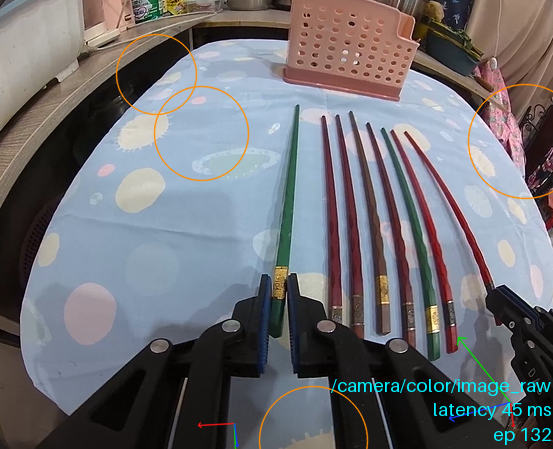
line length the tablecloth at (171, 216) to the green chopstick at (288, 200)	8.7 centimetres
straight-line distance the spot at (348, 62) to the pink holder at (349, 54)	1.3 centimetres
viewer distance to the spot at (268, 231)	16.0 centimetres
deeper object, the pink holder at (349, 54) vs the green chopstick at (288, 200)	the pink holder
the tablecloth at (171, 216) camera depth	16.0 centimetres
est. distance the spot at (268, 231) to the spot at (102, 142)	22.4 centimetres
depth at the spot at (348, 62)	24.9 centimetres
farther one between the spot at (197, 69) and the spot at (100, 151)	the spot at (197, 69)
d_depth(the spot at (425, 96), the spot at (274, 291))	20.3 centimetres
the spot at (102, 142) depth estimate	20.4 centimetres
